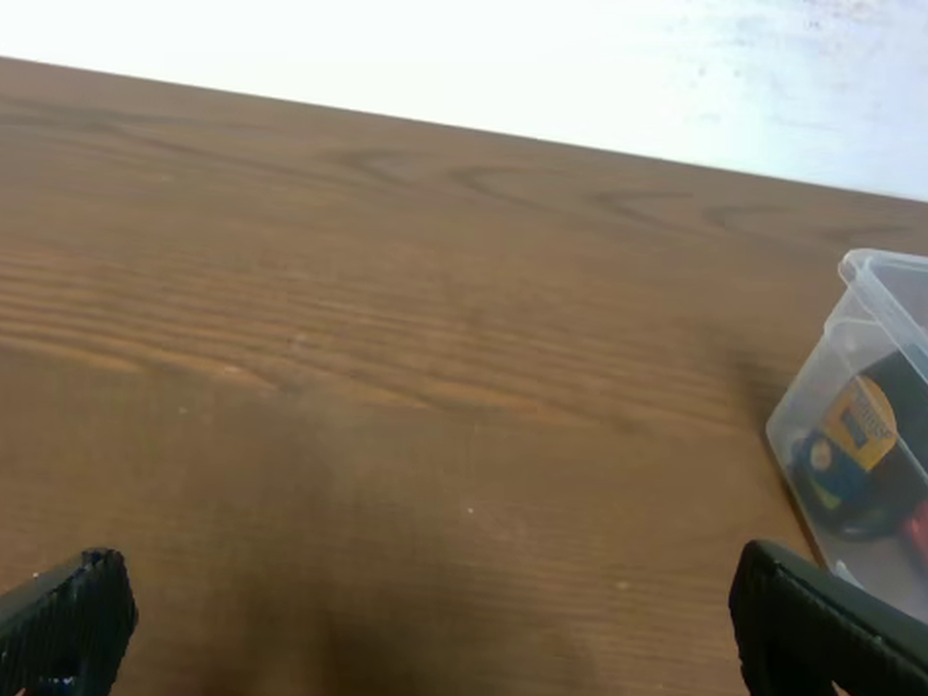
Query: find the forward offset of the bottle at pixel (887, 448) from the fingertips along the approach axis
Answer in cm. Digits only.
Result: 12.5
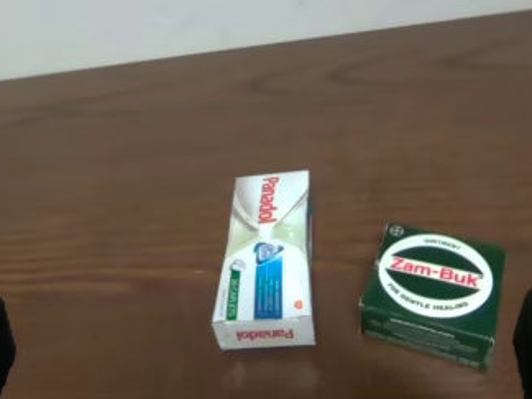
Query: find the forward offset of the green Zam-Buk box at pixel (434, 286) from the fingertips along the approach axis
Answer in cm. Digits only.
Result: 13.4
